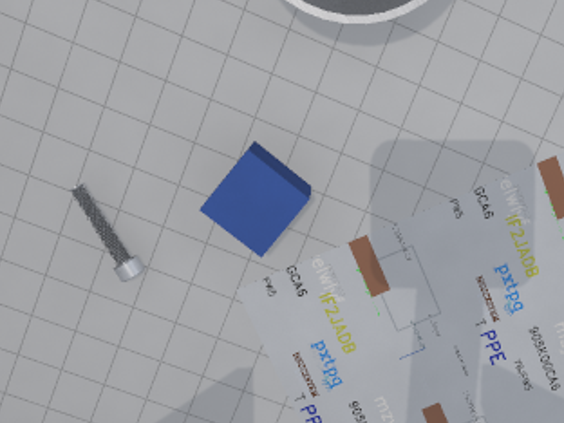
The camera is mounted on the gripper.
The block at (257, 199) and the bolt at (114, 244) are 3 in apart.
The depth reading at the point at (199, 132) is 16 in.
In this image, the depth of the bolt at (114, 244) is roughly 16 in.
